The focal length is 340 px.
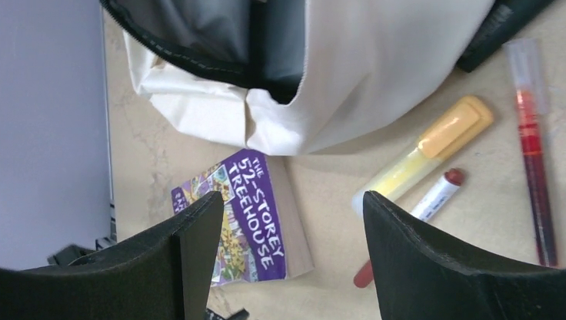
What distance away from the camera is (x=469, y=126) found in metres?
0.20

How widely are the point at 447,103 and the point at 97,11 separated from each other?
74.0 cm

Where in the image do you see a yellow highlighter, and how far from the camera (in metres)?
(433, 146), 0.213 metres

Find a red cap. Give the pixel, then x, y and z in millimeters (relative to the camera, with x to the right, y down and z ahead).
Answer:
(454, 176), at (110, 11, 210)

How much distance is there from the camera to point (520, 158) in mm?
190

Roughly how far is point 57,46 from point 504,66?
2.459 ft

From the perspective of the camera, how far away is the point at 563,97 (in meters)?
0.17

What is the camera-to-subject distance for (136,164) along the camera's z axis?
22.42 inches

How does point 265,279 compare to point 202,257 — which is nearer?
point 202,257

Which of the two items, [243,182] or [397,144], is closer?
[397,144]

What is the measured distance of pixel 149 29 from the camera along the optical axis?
0.26m

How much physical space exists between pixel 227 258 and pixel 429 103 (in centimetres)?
25.9

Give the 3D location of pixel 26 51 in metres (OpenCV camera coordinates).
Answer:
(-0.468, -0.198, 0.624)

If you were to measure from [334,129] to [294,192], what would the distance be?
114 millimetres

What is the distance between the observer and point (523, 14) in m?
0.18

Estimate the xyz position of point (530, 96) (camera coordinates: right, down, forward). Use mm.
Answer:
(140, -36, 182)

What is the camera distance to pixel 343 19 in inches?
6.70

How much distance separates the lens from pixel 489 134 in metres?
0.20

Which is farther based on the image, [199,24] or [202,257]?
[199,24]

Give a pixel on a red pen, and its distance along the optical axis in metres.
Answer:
[537,150], 0.180 metres
